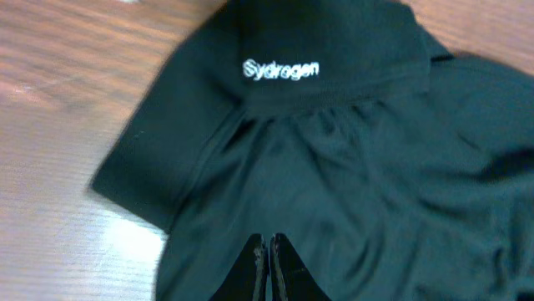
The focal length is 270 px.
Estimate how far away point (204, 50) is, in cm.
20.4
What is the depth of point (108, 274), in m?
0.216
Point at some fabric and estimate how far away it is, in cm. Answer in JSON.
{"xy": [359, 153], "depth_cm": 23.3}
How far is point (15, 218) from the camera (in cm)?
19.5
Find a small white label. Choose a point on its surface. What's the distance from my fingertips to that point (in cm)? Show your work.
Where the fingertips would meet: at (266, 247), depth ≈ 9.5 cm
Small white label: at (269, 71), depth ≈ 17.8 cm
Ahead = object depth − fingertip depth = 17.8 − 9.5 = 8.3 cm
Right of the fingertips ≈ 0.1 cm
Down from the fingertips ≈ -8.6 cm
Total distance = √(ahead² + right² + down²) = √(8.3² + 0.1² + (-8.6)²) = 12.0 cm
